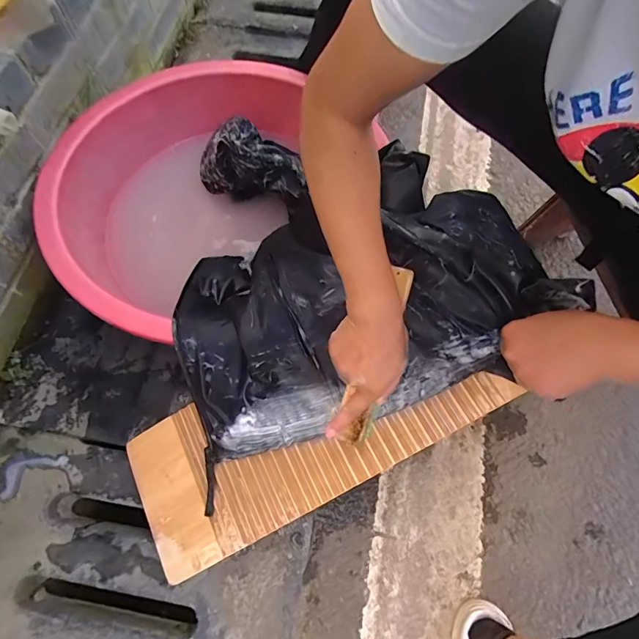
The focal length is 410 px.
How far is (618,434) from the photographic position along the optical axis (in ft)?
2.07

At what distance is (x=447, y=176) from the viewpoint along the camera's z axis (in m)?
0.82

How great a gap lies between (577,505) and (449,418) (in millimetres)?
294

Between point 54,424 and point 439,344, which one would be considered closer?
point 439,344

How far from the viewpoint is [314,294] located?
1.636ft

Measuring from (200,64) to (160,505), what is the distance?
27.56 inches

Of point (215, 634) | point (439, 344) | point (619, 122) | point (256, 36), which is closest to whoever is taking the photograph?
point (619, 122)

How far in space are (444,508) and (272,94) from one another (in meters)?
0.74

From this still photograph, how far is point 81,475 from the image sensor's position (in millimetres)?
590

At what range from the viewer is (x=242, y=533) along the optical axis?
50.7 cm

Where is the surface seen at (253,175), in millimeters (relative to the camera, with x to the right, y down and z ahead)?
(-104, -226, 641)

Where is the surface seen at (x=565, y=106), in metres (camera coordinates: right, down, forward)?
(0.151, -0.131, 0.252)

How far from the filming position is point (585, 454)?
2.026 ft

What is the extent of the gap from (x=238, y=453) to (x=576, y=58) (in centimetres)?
49.8

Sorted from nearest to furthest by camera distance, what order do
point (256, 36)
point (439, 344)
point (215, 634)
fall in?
point (439, 344)
point (215, 634)
point (256, 36)

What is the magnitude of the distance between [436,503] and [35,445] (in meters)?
0.59

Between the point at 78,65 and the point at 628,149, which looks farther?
the point at 78,65

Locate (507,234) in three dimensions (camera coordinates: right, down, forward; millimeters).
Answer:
(222, -101, 484)

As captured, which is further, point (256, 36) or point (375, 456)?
point (256, 36)

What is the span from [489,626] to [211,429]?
0.41 meters

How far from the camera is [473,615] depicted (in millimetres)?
507

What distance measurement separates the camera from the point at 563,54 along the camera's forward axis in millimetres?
235

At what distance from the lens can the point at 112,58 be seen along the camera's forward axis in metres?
0.74
